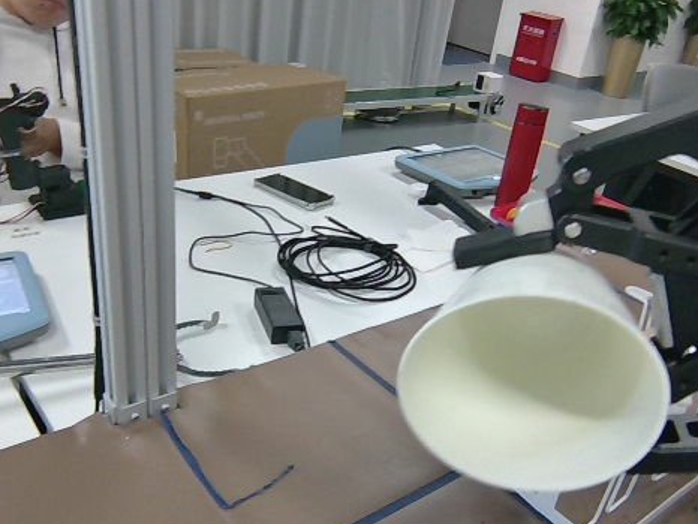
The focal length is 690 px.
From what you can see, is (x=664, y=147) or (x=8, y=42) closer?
(x=664, y=147)

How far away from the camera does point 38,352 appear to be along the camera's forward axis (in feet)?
2.50

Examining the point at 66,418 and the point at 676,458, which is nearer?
the point at 676,458

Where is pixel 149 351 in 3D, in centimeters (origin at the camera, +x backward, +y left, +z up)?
(-61.5, 17.9, -8.0)

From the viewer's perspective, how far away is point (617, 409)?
0.27 metres

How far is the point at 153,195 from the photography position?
0.56 metres

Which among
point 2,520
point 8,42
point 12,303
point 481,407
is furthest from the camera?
point 8,42

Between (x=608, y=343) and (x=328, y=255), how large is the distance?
789 millimetres

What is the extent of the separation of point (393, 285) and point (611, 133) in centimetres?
74.3

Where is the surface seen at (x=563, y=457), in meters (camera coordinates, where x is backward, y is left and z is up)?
(-0.280, -0.087, -0.079)

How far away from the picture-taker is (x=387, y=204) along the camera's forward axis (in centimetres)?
125.3

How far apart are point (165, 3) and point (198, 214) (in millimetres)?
648

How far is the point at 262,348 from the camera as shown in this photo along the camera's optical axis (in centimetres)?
83.3

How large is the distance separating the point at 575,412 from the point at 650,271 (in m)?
0.07

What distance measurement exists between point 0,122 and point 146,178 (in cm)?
51.9

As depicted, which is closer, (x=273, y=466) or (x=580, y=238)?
(x=580, y=238)

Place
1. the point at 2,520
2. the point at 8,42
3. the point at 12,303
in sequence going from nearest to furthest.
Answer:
the point at 2,520 < the point at 12,303 < the point at 8,42

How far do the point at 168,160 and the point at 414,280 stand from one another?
0.54 metres

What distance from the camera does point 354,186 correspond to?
129.6 centimetres

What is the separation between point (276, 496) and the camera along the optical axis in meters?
0.57

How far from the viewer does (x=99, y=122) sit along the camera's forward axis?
0.51 metres

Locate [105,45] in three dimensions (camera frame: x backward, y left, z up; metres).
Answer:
(-0.487, 0.169, 0.150)

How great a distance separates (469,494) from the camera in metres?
0.61
